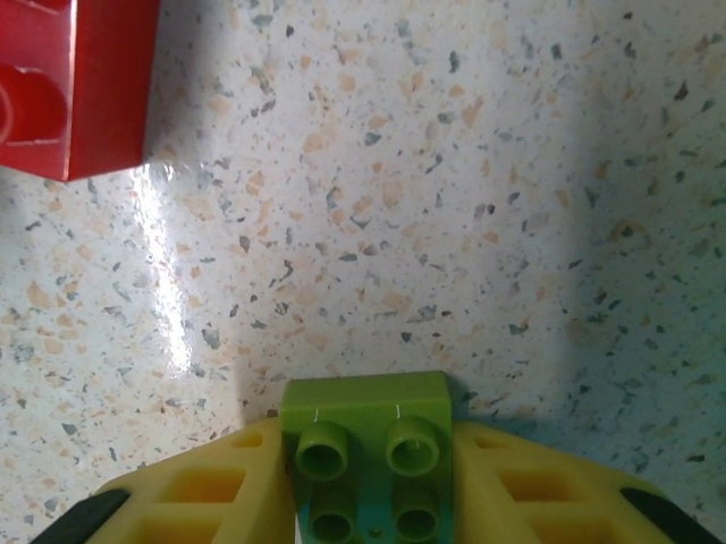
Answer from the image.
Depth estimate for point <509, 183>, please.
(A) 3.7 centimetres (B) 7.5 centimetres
B
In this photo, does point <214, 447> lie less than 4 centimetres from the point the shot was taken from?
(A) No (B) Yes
A
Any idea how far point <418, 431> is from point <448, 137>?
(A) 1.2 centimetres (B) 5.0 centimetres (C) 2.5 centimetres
B
